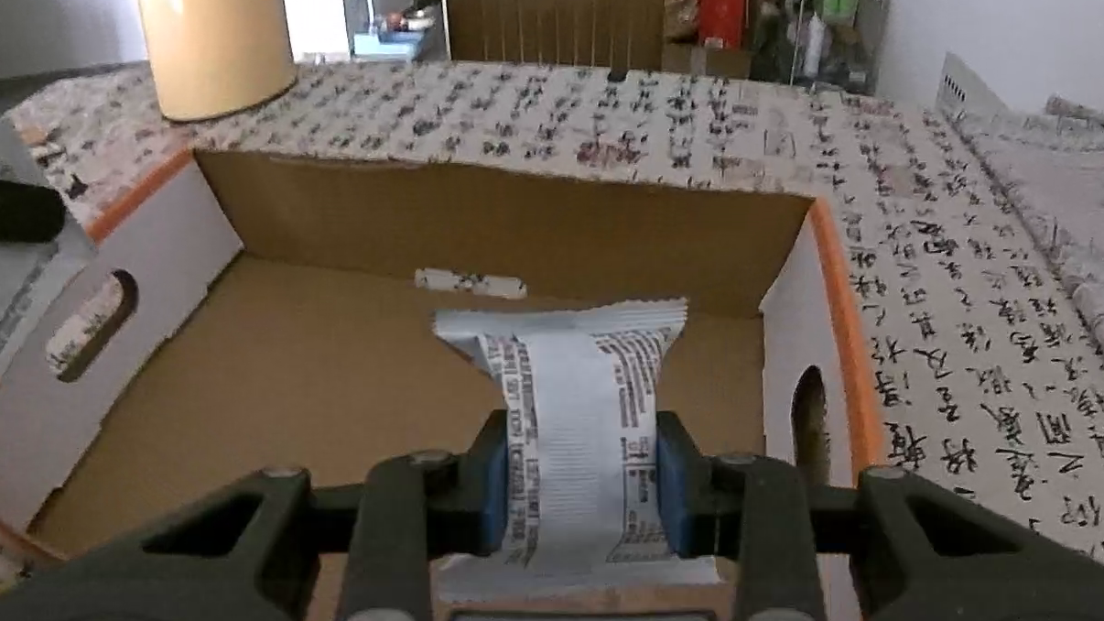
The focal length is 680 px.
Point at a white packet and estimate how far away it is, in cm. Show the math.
Pixel: (579, 375)
Opposite edges: (564, 312), (579, 590)
Apparent span = √((579 − 564)² + (590 − 312)²) = 278 px
Real span ≈ 5.7 cm
Depth = focal length × real span / apparent span = 680 × 5.7 / 278 = 13.9 cm
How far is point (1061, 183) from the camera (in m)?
0.431
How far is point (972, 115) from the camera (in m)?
0.537
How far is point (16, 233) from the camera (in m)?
0.163
